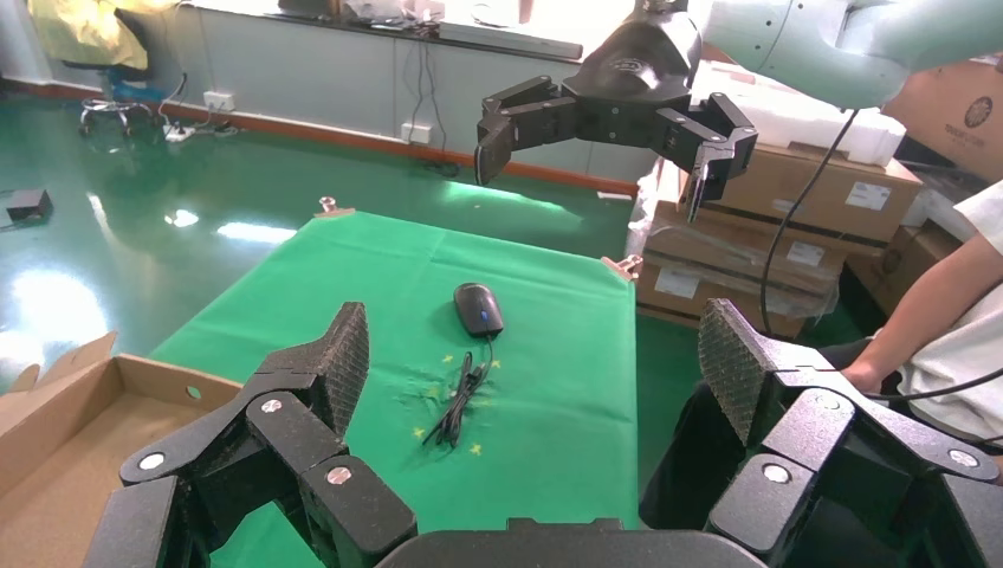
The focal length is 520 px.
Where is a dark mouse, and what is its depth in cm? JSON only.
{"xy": [478, 310], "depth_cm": 73.0}
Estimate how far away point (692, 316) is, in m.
2.055
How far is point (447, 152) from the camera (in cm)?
329.4
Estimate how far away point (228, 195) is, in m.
2.741
